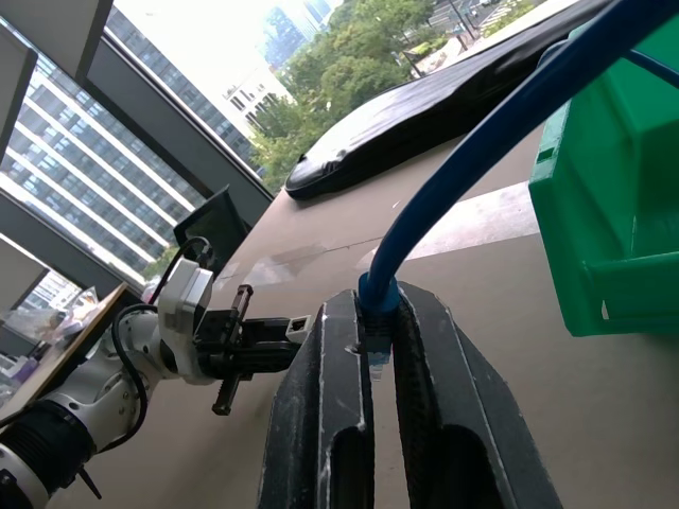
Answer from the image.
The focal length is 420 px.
Operator: Measured from the camera, is the coupler seen at (300, 323) farther than point (602, 432)? (yes/no)
Robot: yes
Operator: Determine whether point (552, 253) is positioned at a distance of less than 0.2 m from the camera. (yes/no)
Robot: yes
Operator: Work out which of point (470, 82) and point (209, 459) is closer to the camera.
Robot: point (209, 459)
Operator: How much depth separates point (594, 260) from point (96, 385)?
Robot: 0.165 m
Operator: How much distance lies between point (209, 459) and point (96, 385), point to point?
Robot: 0.109 m
Operator: how about point (107, 350), is it farther than 0.7 m from the camera
(yes/no)
Robot: no
